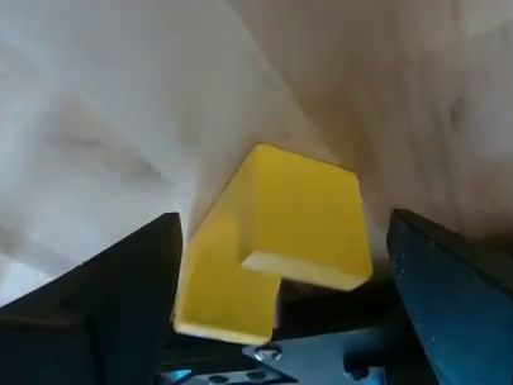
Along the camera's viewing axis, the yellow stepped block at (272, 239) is 3 in out.
